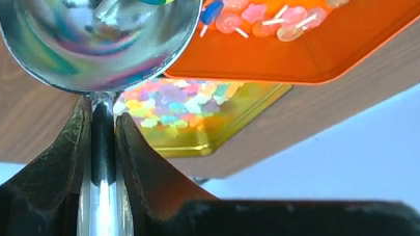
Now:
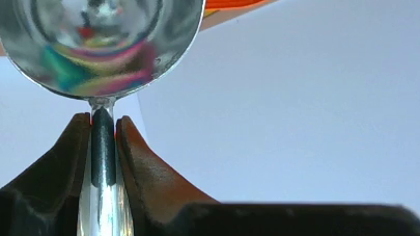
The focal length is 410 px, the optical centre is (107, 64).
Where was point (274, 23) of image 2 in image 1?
[360, 139]
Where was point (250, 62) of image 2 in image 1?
[339, 186]
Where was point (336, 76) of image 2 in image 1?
out of view
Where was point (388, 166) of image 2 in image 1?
out of view
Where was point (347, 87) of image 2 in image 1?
out of view
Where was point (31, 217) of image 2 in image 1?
on the gripper
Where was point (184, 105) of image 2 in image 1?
out of view
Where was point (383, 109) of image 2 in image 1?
out of view
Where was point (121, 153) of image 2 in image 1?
on the gripper
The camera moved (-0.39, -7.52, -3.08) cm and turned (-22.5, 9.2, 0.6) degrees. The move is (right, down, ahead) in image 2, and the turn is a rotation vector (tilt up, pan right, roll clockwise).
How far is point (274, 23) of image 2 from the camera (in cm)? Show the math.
In image 1: (360, 139)
Lens distortion: small
Corrected for the turn = (360, 139) rotated by (22.5, -9.2, -0.6) degrees = (278, -26)
Disparity in y = -26 − 23 = -49 px
Pixels from centre = -26 − 64 = -90 px
Depth = (focal length × move down − pixels from centre × move ahead) / disparity = (410 × (-7.52) − (-90) × (-3.08)) / (-49) = (-3083.2 − 277.2) / (-49) = -3360.4 / (-49) = 68.6 cm
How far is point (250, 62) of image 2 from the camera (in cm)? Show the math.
In image 1: (339, 186)
Lens distortion: small
Corrected for the turn = (339, 186) rotated by (22.5, -9.2, -0.6) degrees = (252, 17)
Disparity in y = 17 − 62 = -45 px
Pixels from centre = 17 − 64 = -47 px
Depth = (focal length × move down − pixels from centre × move ahead) / disparity = (410 × (-7.52) − (-47) × (-3.08)) / (-45) = (-3083.2 − 144.76) / (-45) = -3227.96 / (-45) = 71.7 cm
